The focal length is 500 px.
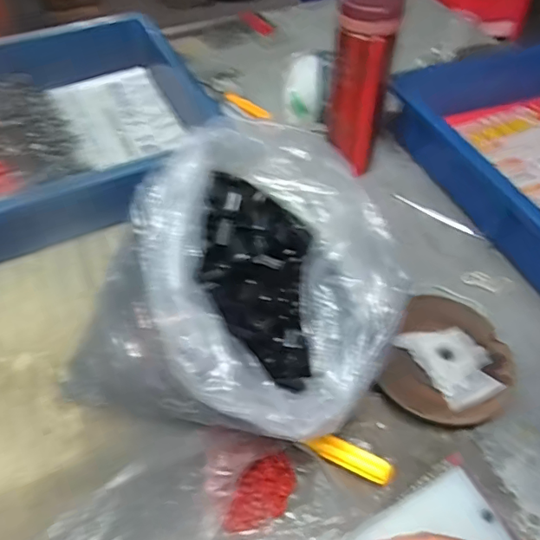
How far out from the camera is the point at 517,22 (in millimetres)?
2109

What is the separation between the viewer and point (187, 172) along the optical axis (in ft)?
1.011

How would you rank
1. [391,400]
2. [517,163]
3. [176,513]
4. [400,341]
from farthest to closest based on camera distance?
[517,163], [400,341], [391,400], [176,513]

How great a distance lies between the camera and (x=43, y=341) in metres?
0.420

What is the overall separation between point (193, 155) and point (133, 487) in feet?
0.691

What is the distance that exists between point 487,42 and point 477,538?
69.7cm

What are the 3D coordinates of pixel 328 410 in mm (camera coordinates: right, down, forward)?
(34, 82, 291)

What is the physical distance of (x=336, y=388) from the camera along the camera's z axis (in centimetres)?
30.8

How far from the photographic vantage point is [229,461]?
1.097 ft

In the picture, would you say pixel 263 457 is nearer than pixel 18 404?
Yes

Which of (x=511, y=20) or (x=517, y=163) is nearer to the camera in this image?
(x=517, y=163)

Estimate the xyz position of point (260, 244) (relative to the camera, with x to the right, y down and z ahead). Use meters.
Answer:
(-0.007, -0.018, 0.360)

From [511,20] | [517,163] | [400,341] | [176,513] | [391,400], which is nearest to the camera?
[176,513]

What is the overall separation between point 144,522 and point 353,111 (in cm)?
40.8

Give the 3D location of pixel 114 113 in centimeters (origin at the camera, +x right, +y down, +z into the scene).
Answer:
(-19.5, -19.7, 62.3)

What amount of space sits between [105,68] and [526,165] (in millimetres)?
545

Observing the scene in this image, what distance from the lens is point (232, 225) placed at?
0.354 m

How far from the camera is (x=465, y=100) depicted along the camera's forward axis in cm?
83.2

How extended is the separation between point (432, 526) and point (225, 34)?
2.278 feet

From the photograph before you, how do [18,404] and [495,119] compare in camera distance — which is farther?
[495,119]

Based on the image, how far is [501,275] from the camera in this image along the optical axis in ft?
1.551

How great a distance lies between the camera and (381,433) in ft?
1.179

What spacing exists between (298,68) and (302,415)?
17.18 inches
